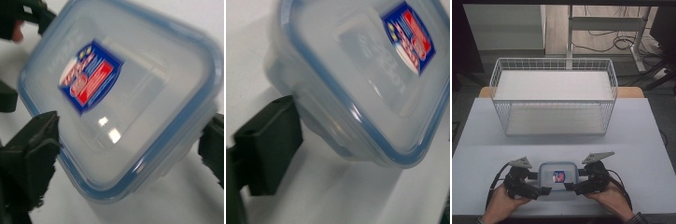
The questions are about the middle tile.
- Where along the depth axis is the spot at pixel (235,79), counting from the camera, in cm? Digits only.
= 12.8
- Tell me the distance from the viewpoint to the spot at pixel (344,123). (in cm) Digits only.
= 9.4
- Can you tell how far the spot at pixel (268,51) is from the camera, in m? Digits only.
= 0.139
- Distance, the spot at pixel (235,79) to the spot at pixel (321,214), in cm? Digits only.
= 9.2
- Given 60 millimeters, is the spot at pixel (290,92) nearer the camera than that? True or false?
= False
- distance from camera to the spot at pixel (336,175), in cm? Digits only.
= 12.3
